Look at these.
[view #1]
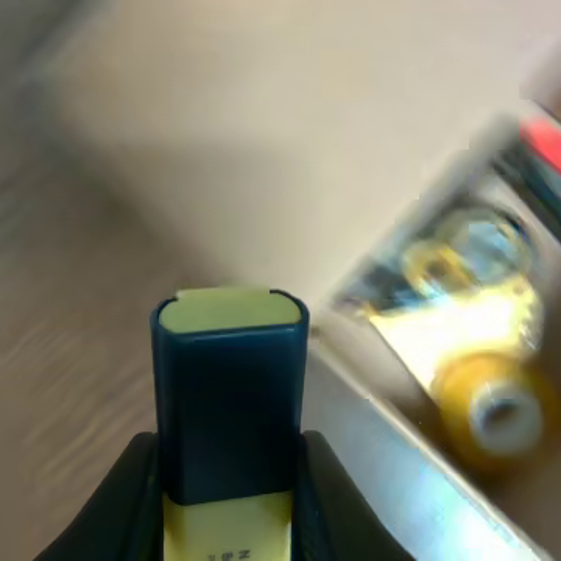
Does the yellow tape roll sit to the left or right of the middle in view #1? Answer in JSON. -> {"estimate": "right"}
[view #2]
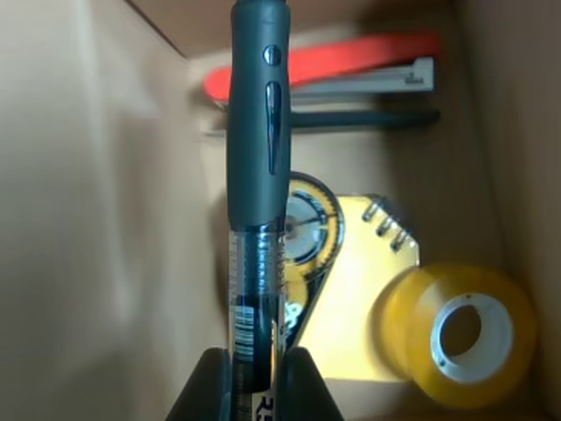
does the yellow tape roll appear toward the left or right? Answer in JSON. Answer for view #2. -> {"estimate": "right"}
